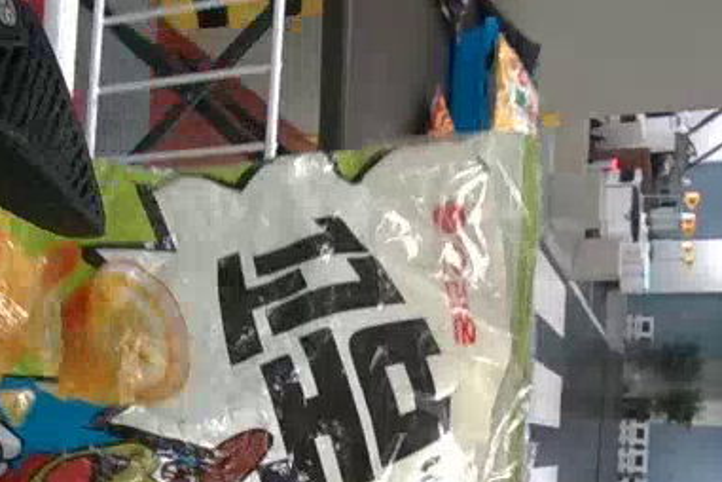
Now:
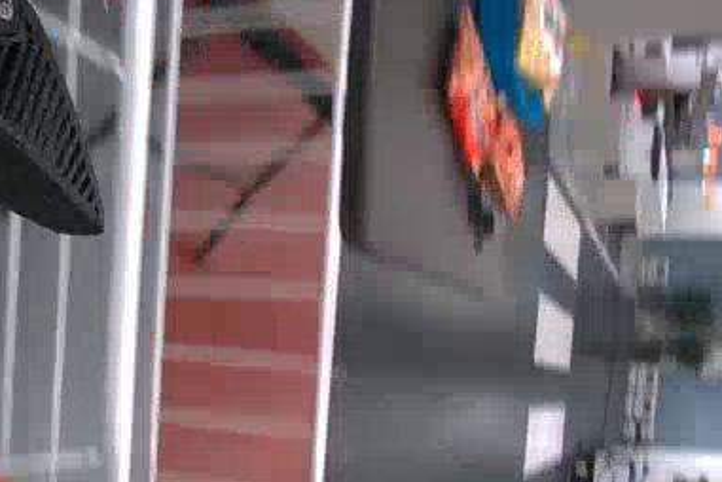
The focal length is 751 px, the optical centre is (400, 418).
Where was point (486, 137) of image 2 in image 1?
hidden
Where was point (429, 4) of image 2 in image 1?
[399, 91]
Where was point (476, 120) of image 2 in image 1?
hidden
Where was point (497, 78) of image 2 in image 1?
hidden
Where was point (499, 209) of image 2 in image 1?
hidden
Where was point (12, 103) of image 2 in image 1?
on the gripper
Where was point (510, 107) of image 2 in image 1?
hidden
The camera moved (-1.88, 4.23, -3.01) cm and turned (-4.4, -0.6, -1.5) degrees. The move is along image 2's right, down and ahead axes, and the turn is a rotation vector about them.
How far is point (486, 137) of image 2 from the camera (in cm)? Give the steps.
Match in image 1: hidden, so can't triangulate
Depth ≈ 128.2 cm
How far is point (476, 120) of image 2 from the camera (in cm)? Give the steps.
Match in image 1: hidden, so can't triangulate
Depth ≈ 123.5 cm
